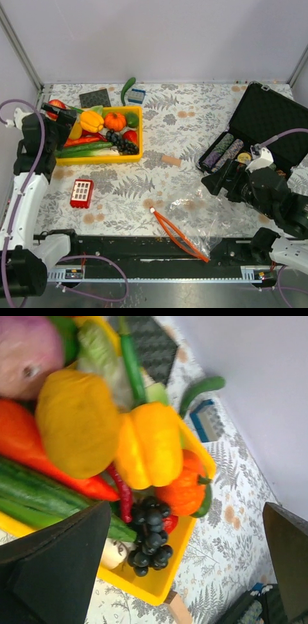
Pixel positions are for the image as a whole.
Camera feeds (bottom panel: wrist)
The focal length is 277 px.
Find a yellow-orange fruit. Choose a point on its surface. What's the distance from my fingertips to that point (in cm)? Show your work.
Where the fingertips would meet: at (185, 507), depth: about 14.9 cm
Yellow-orange fruit: at (76, 422), depth: about 20.4 cm
Forward = object depth - fingertip depth = 20.4 - 14.9 = 5.5 cm
Right of the fingertips: about -8.1 cm
Down from the fingertips: about -5.6 cm
Total distance = sqrt(forward^2 + right^2 + down^2) = sqrt(5.5^2 + (-8.1)^2 + (-5.6)^2) = 11.3 cm
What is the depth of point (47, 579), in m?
0.09
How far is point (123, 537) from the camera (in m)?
0.30
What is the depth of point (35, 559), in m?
0.08
